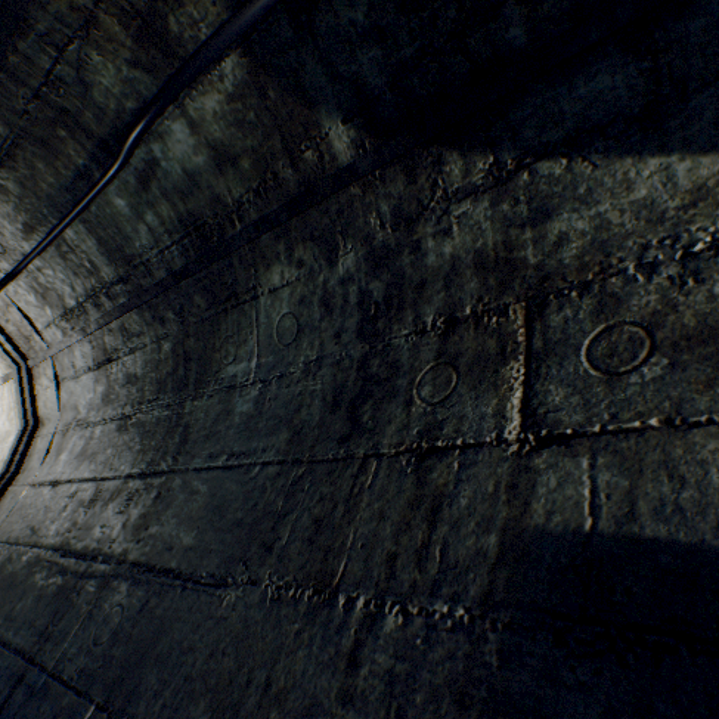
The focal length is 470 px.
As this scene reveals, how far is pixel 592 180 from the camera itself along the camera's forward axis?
1.03 metres

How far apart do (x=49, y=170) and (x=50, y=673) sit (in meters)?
1.82

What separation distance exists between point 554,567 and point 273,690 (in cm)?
56

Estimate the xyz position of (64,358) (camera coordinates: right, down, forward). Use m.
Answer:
(-1.77, 0.00, 2.82)

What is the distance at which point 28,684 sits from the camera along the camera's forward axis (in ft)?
4.24

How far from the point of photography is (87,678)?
1.16 m

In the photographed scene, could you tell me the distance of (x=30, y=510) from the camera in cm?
240

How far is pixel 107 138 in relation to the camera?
5.74 feet

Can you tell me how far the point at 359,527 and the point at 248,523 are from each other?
39 centimetres

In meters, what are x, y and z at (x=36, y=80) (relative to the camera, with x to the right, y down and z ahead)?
(-1.05, -0.90, 1.60)

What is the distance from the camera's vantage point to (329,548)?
39.5 inches

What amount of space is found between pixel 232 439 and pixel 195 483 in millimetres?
192

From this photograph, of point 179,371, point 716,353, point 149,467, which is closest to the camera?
point 716,353

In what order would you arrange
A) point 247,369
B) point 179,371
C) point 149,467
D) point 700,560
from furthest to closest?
point 179,371, point 149,467, point 247,369, point 700,560

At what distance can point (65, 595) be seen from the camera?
154 centimetres

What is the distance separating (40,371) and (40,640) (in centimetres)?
210

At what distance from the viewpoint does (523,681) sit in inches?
24.5

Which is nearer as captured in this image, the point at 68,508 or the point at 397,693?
the point at 397,693

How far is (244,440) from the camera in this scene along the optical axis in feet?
4.95

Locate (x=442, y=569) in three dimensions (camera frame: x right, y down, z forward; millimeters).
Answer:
(147, 374, 815)

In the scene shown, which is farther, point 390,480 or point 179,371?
point 179,371

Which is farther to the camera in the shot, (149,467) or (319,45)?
(149,467)

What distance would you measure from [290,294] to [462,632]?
1173 mm
